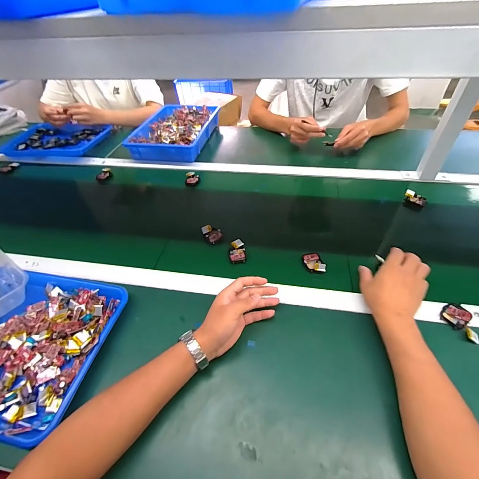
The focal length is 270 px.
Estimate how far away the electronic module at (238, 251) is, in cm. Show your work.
Edge pixels: (237, 238), (237, 263)
Real span ≈ 5.5 cm
Apparent span = 263 − 238 = 25 px
Distance = focal length × real span / apparent span = 270 × 5.5 / 25 = 59.4 cm
